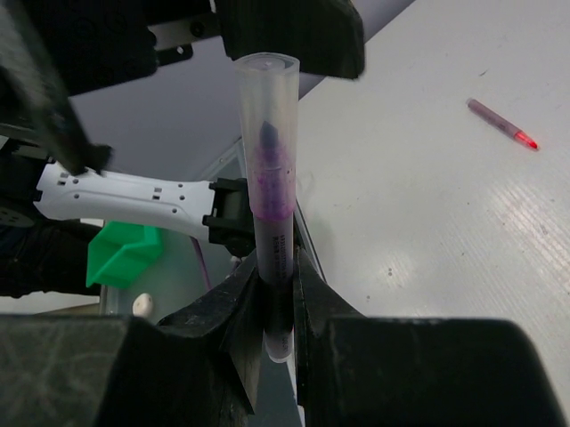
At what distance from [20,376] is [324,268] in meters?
0.461

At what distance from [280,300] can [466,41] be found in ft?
1.694

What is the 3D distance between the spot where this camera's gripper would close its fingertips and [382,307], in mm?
298

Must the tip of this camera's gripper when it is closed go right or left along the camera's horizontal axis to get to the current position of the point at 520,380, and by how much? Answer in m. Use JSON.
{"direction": "right", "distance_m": 0.025}

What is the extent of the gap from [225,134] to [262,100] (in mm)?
679

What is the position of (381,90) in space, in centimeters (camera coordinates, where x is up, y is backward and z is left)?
(19.0, -54.4, -14.0)

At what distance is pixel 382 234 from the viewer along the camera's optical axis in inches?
17.60

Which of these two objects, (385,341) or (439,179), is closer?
(385,341)

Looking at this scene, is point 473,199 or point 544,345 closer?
point 544,345

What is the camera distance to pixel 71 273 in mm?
1195

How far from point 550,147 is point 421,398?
1.416ft

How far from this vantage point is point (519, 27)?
43.9 cm

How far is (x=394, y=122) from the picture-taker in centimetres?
50.4

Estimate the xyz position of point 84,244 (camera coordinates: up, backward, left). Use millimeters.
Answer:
(-115, -1220, 731)

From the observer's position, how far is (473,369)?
0.031m

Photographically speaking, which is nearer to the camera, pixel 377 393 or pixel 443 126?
pixel 377 393

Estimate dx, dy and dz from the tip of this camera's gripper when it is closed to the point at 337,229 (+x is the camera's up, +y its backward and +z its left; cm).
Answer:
(-0.7, -34.4, -7.0)

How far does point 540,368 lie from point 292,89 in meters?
0.060

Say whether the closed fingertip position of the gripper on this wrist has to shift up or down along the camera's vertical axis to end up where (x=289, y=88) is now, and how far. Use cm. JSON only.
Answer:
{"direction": "up", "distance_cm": 4.3}

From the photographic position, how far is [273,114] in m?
0.072

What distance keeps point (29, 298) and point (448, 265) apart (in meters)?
1.452

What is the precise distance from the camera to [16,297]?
114.9cm

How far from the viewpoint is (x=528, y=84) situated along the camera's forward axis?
40.3 centimetres

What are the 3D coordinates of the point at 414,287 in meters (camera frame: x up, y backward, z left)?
(-0.086, -0.395, -0.139)

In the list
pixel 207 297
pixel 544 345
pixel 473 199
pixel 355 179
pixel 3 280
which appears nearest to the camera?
pixel 207 297

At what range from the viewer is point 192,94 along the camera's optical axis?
635mm

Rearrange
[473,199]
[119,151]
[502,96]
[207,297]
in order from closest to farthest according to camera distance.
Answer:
[207,297]
[473,199]
[502,96]
[119,151]
